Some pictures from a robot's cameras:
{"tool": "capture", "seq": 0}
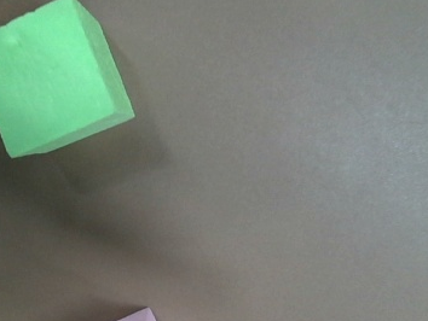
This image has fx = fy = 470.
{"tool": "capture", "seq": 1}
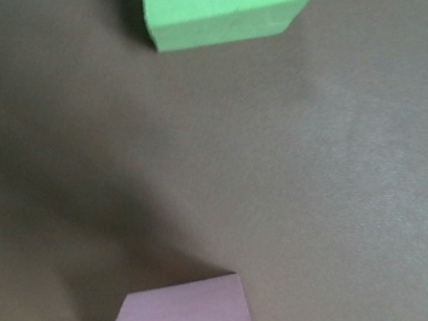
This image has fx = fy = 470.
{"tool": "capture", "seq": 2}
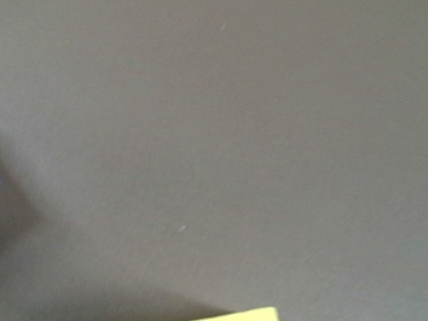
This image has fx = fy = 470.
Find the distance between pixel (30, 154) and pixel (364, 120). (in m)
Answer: 0.157
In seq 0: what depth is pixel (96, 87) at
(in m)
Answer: 0.223
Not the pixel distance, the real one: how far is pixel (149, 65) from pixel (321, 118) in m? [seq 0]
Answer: 0.106
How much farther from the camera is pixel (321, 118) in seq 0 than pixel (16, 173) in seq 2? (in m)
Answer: 0.074
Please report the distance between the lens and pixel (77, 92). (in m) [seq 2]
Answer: 0.222
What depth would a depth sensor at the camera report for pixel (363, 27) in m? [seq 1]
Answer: 0.228
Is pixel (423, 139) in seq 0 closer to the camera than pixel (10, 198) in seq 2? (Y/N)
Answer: N
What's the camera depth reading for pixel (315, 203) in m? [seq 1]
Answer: 0.232
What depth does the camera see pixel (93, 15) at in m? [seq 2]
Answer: 0.237
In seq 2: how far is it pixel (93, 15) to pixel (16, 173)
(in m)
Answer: 0.090
